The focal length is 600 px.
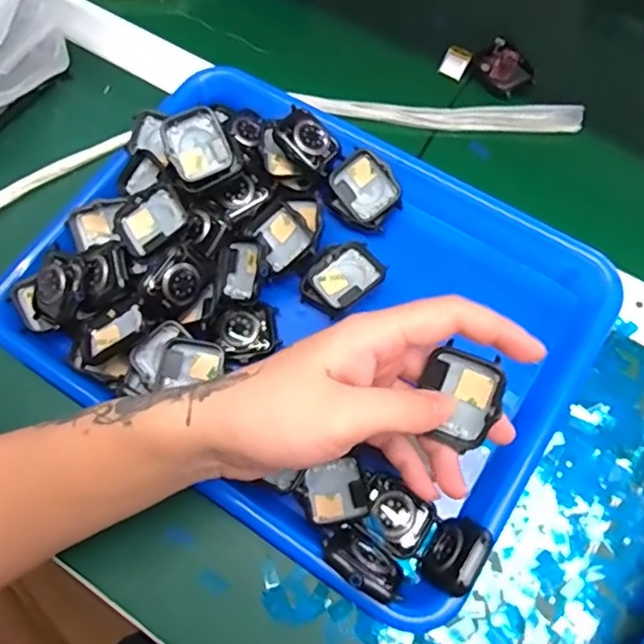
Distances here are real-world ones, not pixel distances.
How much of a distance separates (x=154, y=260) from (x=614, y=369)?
11.38 inches

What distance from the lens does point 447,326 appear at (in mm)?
261

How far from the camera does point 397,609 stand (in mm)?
303

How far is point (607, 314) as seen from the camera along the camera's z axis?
354 mm

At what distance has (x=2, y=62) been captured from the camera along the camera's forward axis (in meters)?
0.420

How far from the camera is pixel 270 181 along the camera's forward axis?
1.309ft

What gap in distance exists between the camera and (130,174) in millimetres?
402

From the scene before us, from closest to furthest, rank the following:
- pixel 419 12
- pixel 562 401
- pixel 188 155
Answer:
pixel 562 401
pixel 188 155
pixel 419 12

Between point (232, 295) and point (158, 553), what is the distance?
160 mm

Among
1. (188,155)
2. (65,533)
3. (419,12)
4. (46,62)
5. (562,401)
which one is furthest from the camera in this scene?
(419,12)

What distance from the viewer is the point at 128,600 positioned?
12.95 inches

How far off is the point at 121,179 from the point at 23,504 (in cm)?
21.7

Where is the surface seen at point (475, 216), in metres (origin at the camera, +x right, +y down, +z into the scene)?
(0.103, -0.071, 0.402)

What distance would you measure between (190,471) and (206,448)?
0.022 m

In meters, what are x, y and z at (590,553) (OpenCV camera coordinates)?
(0.151, 0.129, 0.333)

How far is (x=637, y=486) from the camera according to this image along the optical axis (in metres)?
0.344

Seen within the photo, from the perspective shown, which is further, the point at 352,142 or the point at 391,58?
the point at 391,58

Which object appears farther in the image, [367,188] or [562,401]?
[367,188]

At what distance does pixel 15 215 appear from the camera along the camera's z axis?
434 millimetres

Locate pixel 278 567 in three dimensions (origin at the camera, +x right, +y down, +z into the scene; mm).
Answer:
(-25, 140, 338)

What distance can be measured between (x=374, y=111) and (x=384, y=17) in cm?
134.6

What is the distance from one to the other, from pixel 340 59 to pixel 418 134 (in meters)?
1.297
